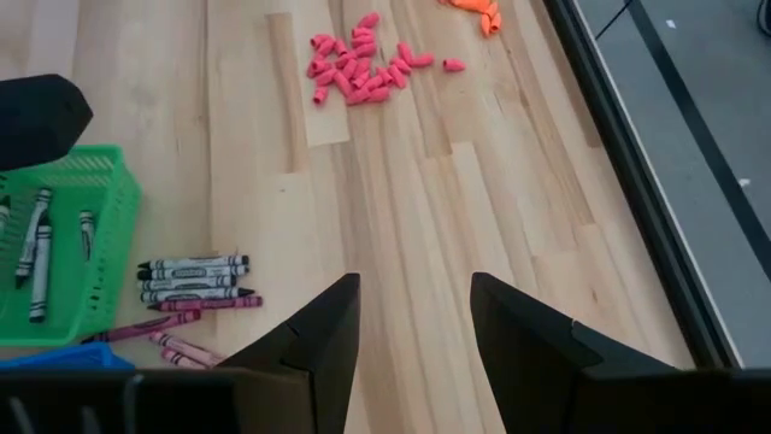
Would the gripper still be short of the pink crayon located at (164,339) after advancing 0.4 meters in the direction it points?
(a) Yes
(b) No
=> (b) No
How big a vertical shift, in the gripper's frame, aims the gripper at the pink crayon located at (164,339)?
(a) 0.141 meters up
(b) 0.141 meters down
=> (b) 0.141 meters down
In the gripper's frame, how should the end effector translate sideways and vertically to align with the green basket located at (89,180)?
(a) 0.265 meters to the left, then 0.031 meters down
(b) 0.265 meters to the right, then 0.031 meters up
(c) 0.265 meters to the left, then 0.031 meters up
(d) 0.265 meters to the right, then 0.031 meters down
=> (a) 0.265 meters to the left, then 0.031 meters down
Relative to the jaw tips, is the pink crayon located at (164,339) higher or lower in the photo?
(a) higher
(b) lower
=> (b) lower
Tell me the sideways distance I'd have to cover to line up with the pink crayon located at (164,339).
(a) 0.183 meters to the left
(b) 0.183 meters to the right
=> (a) 0.183 meters to the left
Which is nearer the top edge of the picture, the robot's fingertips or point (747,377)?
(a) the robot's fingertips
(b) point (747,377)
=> (a) the robot's fingertips
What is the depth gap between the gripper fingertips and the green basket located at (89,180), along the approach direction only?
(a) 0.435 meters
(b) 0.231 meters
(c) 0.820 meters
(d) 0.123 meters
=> (b) 0.231 meters
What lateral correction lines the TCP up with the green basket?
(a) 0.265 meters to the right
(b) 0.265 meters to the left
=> (b) 0.265 meters to the left
